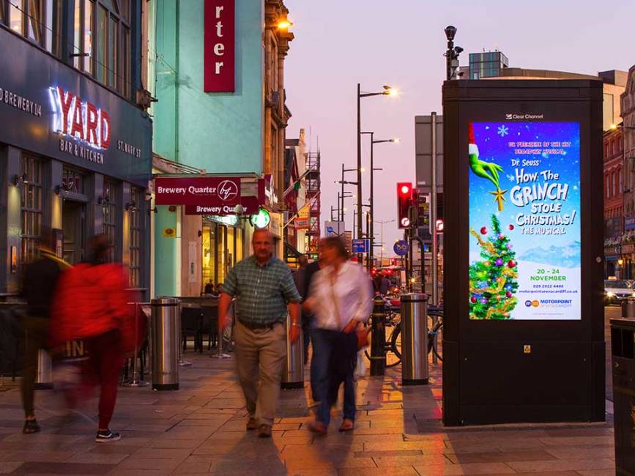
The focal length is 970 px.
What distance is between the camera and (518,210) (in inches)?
356

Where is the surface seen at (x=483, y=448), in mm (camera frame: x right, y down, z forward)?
(1374, 1748, 8093)

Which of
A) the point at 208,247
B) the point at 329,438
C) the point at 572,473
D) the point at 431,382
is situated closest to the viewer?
the point at 572,473

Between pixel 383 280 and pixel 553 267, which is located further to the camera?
pixel 383 280

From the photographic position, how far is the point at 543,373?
29.6ft

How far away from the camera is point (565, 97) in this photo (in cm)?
908

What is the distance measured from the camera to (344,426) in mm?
9214

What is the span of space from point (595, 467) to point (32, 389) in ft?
16.1

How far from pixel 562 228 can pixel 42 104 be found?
31.1 ft

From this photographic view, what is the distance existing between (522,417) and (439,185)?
392 inches

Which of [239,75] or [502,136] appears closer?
[502,136]

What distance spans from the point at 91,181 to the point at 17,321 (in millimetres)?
6806

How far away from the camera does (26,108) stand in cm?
1480

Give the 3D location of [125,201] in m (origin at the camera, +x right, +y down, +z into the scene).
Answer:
(-4.10, -0.77, 20.76)

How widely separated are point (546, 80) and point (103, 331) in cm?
454

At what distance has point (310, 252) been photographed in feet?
229

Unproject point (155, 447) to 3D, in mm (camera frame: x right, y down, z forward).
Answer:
(-1389, 1801, 8338)

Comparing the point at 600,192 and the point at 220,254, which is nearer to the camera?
the point at 600,192

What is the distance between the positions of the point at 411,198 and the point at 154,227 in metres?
6.59

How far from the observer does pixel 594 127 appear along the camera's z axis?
9.08 meters

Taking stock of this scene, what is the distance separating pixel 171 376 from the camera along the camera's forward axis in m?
12.5

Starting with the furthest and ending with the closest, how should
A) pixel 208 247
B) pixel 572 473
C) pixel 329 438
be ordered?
pixel 208 247, pixel 329 438, pixel 572 473

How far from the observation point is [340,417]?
10.3 metres
